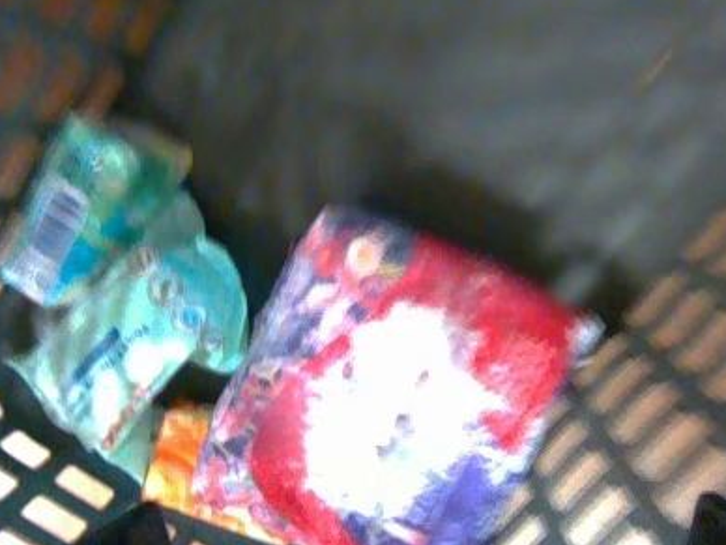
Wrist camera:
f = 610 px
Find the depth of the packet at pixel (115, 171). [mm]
232 mm.
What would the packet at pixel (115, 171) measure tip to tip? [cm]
8.1 cm.
